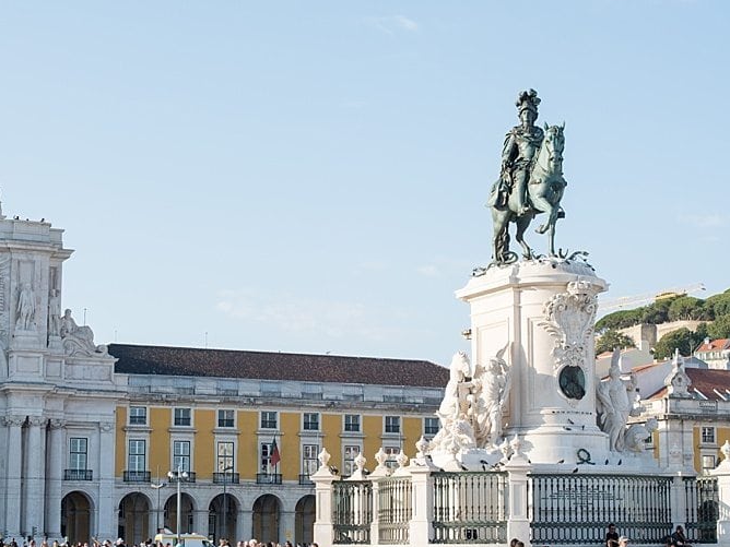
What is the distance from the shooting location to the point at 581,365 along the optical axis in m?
31.5

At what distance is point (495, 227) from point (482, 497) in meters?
5.73

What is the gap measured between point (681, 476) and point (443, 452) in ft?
14.9

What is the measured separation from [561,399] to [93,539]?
4772 cm

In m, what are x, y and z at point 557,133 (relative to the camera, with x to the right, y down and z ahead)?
(3.61, -2.62, 32.46)

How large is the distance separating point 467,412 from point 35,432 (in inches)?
2009

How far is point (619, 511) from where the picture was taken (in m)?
31.0

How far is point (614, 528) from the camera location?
30709mm

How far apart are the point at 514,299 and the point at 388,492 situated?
4.33 metres

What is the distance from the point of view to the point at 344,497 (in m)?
34.6

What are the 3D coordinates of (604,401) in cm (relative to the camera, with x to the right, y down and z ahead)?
(445, 237, 3219)

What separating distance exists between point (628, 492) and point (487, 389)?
3.15 meters

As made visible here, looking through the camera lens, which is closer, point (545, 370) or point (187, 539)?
point (545, 370)

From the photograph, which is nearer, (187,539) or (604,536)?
(604,536)

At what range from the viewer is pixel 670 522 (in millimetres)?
31981

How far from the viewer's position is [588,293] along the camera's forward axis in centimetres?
3142

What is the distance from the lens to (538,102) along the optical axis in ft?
110

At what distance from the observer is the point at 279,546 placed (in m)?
28.1

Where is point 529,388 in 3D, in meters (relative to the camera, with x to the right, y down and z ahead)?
(2.97, 2.08, 31.35)

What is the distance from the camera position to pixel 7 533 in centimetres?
7714
